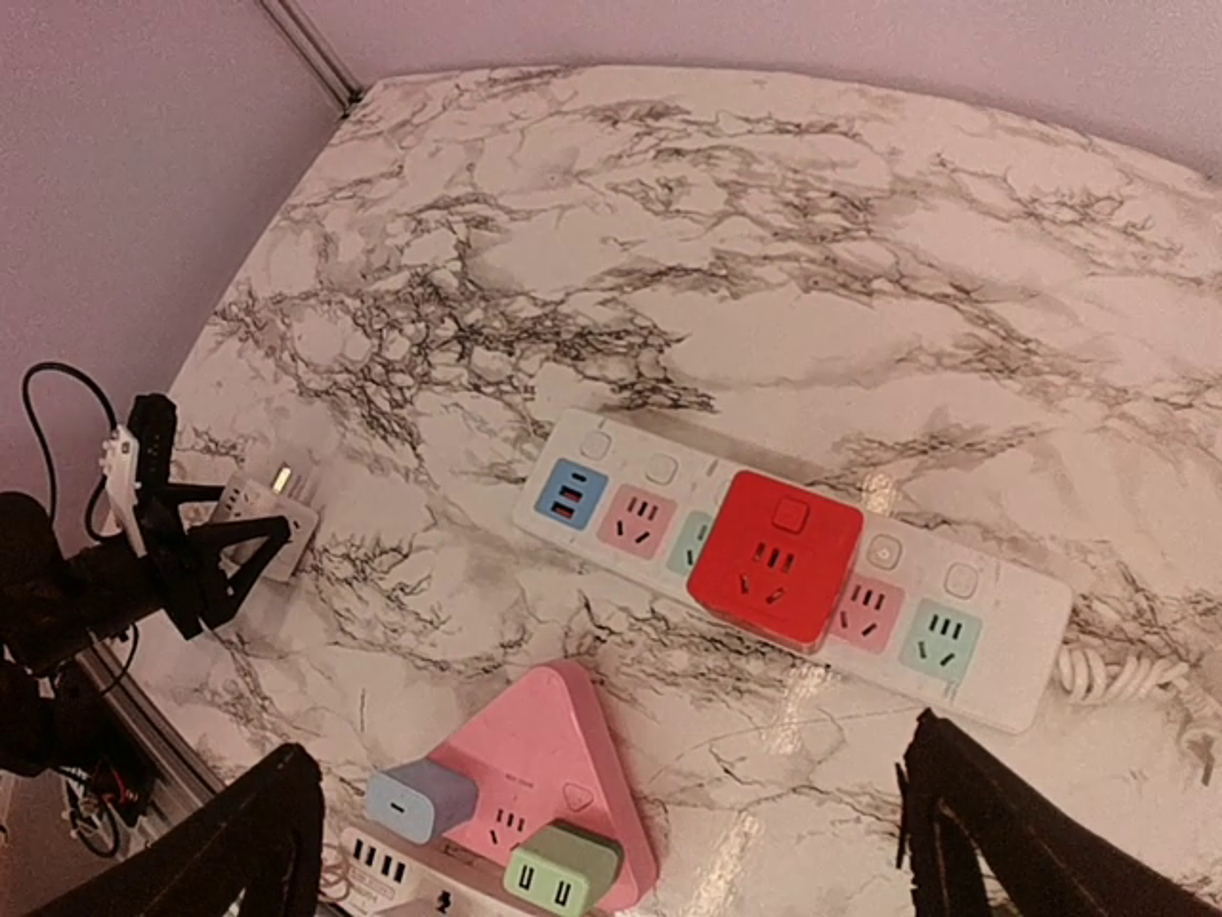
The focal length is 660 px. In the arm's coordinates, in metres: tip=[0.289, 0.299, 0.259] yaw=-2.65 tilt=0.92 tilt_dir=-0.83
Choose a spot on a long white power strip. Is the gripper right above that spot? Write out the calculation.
Long white power strip: pixel (940, 621)
Where the gripper would land: (749, 747)
Gap right in the image ≈ 0.099 m
Gap up in the image ≈ 0.050 m
Image right, in the arm's axes = (cos(yaw), sin(yaw)) = (cos(-2.65), sin(-2.65)) = (-0.882, -0.472)
Image up, in the arm's axes = (-sin(yaw), cos(yaw)) = (0.472, -0.882)
Move = gap right * image right + gap up * image up = 0.099 * (-0.882, -0.472) + 0.050 * (0.472, -0.882) = (-0.064, -0.091) m
New position = tip + move = (0.289, 0.299) + (-0.064, -0.091) = (0.225, 0.208) m
Length of the move = sqrt((-0.064)^2 + (-0.091)^2) = 0.111 m
Lined up (within 0.02 m)? 0.111 >= 0.02, so no
